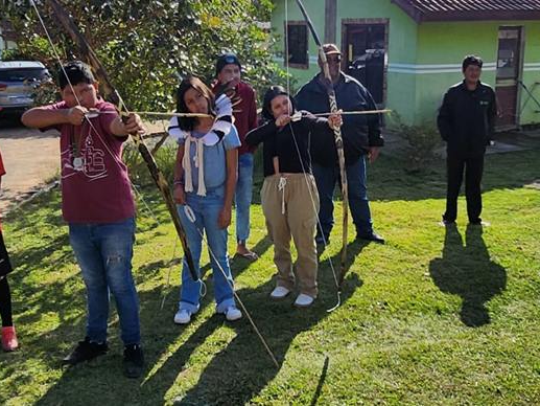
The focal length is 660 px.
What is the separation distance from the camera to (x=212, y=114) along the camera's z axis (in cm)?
414

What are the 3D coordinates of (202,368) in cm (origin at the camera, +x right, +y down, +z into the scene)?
(-40, 98, 389)

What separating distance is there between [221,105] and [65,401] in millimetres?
1979

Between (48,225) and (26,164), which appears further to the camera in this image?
(26,164)

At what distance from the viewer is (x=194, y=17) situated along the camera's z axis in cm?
521

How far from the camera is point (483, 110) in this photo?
6.39 metres

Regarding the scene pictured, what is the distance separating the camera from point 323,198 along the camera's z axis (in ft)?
19.9

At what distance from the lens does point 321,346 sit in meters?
4.16

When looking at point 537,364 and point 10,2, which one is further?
point 10,2

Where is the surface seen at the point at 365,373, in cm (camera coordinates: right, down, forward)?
(55, 98, 382)

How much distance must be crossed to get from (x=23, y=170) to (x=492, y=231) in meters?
8.03

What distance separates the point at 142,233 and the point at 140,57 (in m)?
2.05

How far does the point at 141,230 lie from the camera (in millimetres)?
7074

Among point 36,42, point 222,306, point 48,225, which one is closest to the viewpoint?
point 222,306

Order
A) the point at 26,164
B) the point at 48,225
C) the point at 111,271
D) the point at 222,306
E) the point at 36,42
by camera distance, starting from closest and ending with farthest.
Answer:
1. the point at 111,271
2. the point at 222,306
3. the point at 36,42
4. the point at 48,225
5. the point at 26,164

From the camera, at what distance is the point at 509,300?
15.8 ft

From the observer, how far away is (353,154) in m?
5.98

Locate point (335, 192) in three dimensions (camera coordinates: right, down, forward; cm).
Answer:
(84, -14, 841)

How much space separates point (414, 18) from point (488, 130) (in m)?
5.84

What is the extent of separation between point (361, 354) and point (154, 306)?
1.64 metres

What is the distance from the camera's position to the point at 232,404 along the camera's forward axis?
3.53 m

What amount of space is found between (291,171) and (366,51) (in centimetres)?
998
